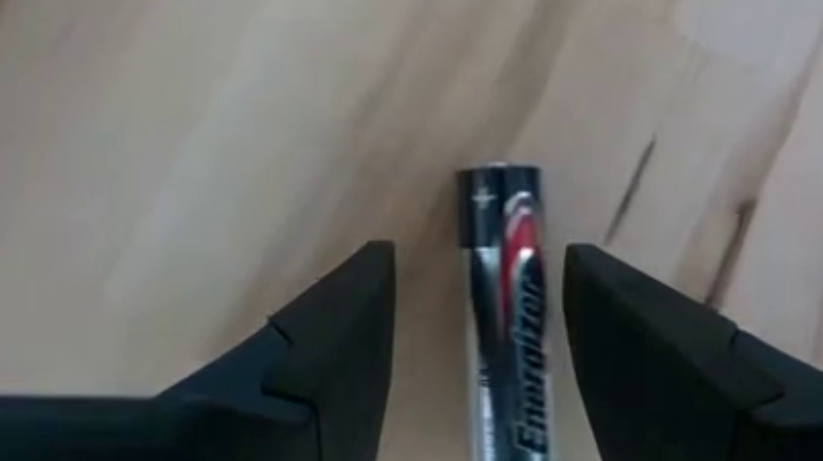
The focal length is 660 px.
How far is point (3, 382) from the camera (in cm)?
10.8
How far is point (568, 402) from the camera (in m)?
0.112
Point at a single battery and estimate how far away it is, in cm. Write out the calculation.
Location: (507, 325)
Edge pixels: (474, 326), (544, 323)
Size in the image = sqrt((544 - 474)**2 + (326 - 323)**2) = 70 px
Physical size ~ 1.1 cm
Depth = focal length * physical size / size in the image = 660 * 1.1 / 70 = 10.4 cm
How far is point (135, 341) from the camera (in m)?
0.110
